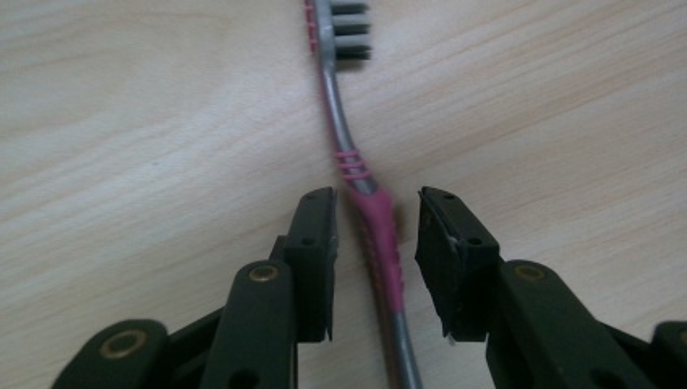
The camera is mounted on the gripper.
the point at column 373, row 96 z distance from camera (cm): 11.2
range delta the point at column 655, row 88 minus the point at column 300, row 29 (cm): 2.1
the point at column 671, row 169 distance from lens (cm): 13.2
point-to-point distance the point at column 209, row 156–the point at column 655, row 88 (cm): 15.8
